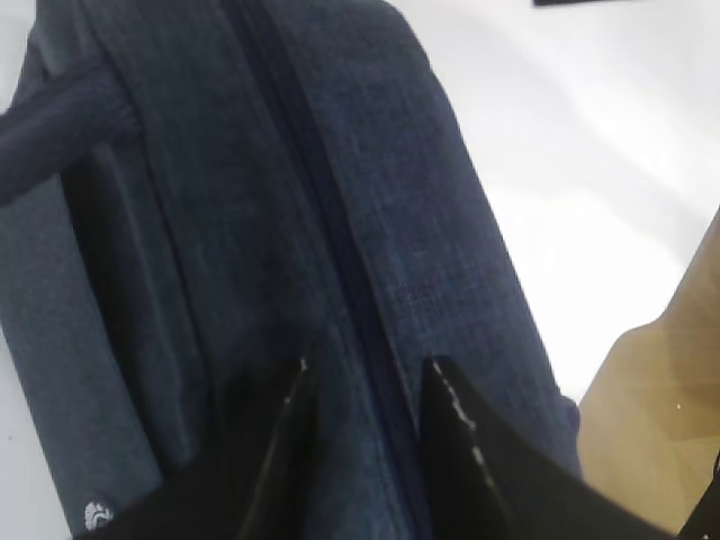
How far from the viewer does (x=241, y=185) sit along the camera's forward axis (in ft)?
0.408

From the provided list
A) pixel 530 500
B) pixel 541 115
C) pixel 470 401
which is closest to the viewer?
pixel 530 500

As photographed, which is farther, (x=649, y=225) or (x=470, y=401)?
(x=649, y=225)

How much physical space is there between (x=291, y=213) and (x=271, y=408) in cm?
4.6

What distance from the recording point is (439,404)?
9.7cm

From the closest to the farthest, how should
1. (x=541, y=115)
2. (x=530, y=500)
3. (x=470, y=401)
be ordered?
(x=530, y=500)
(x=470, y=401)
(x=541, y=115)

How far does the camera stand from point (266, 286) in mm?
124

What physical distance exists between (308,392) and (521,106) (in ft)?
1.268

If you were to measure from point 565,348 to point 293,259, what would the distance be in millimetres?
331

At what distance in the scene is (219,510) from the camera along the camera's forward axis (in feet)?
0.218

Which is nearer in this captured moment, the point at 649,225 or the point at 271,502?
the point at 271,502

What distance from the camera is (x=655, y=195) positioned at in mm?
472

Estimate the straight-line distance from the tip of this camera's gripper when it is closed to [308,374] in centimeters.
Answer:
2.0

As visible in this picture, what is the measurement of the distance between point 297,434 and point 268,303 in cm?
3.7

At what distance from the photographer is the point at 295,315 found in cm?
12.3

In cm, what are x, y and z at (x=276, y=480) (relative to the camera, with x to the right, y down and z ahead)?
(-1.2, 3.2, 7.7)

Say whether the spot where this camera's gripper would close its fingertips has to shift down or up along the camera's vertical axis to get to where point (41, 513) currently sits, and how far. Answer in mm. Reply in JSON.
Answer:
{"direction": "down", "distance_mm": 93}

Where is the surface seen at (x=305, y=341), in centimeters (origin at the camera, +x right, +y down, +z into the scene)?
(-1.2, 2.0, 12.2)

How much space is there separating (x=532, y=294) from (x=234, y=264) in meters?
0.317

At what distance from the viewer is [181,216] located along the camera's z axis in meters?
0.126

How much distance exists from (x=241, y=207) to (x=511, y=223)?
31.7cm

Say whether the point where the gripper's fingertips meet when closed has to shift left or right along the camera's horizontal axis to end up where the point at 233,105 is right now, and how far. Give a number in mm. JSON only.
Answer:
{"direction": "left", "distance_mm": 31}

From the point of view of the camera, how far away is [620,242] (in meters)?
0.445

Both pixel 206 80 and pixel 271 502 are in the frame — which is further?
pixel 206 80

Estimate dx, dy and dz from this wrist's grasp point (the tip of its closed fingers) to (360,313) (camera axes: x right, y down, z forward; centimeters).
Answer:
(-0.2, -1.8, 0.3)

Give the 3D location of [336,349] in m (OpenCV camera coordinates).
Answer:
(-0.005, 0.021, 0.121)

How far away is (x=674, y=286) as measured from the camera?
0.455 meters
